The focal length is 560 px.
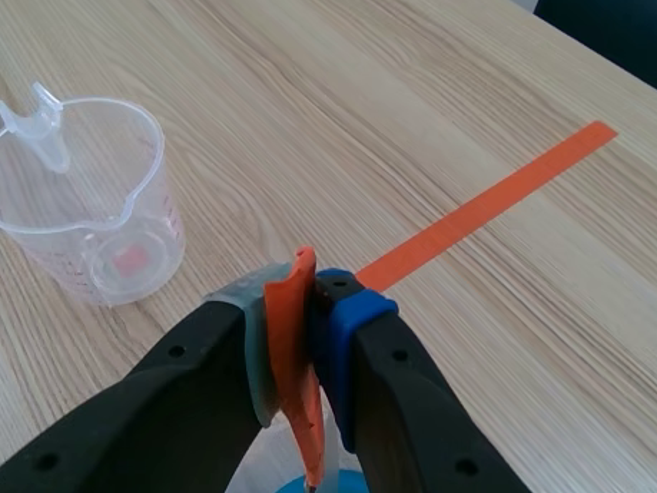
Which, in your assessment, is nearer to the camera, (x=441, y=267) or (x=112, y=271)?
(x=112, y=271)

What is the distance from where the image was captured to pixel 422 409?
7.4cm

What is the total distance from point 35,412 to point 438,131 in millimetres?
304

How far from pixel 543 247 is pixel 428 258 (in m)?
0.071

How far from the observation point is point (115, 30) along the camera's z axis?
0.486m

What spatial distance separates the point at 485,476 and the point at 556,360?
0.837 ft

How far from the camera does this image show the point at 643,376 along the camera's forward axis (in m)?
0.284

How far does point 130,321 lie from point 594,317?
262mm

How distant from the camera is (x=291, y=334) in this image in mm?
117

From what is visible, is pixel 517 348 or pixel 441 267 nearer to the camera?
pixel 517 348

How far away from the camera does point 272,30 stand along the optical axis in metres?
0.476

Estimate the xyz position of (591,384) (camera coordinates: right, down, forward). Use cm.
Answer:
(13.8, 7.3, 28.3)

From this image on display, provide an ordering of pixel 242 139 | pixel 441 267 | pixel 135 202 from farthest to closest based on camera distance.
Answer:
pixel 242 139
pixel 441 267
pixel 135 202

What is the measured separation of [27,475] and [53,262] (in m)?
0.237

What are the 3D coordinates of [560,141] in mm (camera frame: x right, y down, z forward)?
(162, -73, 385)

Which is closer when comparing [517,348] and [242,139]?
[517,348]

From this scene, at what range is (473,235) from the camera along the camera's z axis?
34.3 centimetres

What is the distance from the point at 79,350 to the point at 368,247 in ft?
0.573

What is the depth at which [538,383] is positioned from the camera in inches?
11.24

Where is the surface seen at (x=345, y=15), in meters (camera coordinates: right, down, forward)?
(0.015, -0.196, 0.484)

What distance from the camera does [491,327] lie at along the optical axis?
1.005ft

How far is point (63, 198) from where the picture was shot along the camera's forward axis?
1.088 ft

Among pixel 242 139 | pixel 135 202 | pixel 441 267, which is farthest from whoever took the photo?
pixel 242 139
